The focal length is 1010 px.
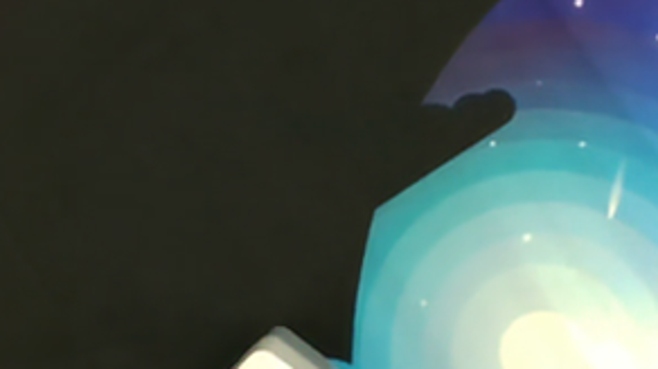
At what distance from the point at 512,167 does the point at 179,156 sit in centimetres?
11.8

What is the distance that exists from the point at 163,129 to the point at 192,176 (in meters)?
0.02

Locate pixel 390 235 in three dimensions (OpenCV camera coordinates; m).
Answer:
(0.022, 0.018, 0.359)

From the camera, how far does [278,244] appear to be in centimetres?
36.0

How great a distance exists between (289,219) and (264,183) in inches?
0.61

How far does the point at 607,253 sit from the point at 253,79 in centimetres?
13.8

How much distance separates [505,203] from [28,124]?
0.17 metres

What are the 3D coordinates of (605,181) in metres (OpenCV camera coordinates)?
(0.095, -0.001, 0.358)

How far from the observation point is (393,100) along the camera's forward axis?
0.36m

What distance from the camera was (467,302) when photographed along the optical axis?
357 mm

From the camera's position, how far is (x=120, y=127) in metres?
0.36

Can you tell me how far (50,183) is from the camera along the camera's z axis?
36.3 cm

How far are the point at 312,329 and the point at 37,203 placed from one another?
0.11 metres

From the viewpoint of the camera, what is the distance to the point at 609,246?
0.36m

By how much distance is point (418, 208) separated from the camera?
1.179 feet

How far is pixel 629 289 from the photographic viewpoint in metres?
0.36

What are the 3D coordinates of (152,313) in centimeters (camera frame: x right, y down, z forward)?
(-6.3, 4.6, 36.0)

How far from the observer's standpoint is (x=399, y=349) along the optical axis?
1.173 feet
